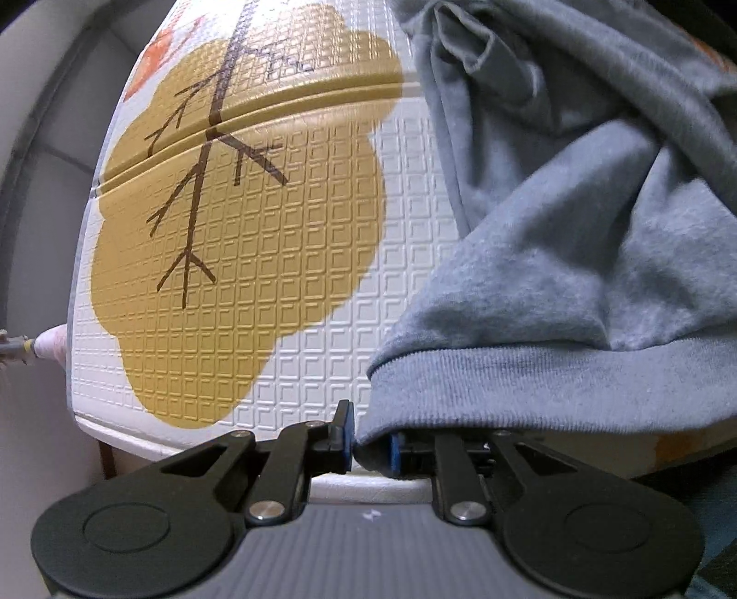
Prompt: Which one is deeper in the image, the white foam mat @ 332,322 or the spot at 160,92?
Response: the spot at 160,92

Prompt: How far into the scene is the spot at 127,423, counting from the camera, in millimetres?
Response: 249 mm

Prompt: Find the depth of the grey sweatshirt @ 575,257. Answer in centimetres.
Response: 16.3 cm

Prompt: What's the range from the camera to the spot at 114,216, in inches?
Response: 11.0 in

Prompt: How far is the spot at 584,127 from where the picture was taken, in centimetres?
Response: 17.4 cm

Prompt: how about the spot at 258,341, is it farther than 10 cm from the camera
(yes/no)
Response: yes

